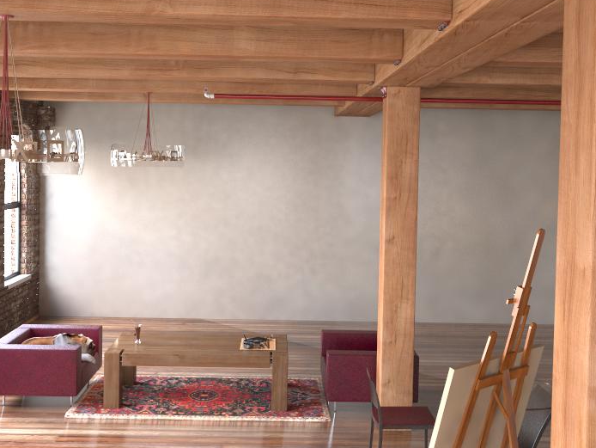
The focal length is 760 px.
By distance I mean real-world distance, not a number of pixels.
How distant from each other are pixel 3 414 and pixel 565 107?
6.20 m

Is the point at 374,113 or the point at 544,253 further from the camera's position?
the point at 544,253

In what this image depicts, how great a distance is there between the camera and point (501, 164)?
452 inches

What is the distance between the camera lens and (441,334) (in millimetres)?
10892

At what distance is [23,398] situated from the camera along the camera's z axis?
7594 millimetres

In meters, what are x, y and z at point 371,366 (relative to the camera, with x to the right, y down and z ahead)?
(0.69, 1.34, 7.24)

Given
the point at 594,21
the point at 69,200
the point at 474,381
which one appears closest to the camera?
the point at 594,21

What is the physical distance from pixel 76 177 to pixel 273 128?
303cm

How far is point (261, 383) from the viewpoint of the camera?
8222mm

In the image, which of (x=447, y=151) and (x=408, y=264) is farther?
(x=447, y=151)

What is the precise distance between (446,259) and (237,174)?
3.40 meters

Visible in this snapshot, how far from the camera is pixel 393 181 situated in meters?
6.76

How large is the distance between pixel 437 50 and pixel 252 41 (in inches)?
52.8

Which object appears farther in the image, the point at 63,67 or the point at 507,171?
the point at 507,171

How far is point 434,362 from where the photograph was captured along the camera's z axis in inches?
368

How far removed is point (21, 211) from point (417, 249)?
19.2 ft

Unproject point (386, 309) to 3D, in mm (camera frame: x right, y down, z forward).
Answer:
(784, 756, 6852)

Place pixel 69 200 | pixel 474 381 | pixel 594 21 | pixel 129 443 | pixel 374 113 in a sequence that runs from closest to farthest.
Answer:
1. pixel 594 21
2. pixel 474 381
3. pixel 129 443
4. pixel 374 113
5. pixel 69 200

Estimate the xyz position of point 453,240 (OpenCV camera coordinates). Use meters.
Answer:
(2.35, 0.24, 11.56)

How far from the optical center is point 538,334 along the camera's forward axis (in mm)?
10989

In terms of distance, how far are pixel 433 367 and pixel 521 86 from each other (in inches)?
146

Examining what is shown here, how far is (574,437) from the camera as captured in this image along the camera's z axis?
2507 mm

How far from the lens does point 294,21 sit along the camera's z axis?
3.85 meters
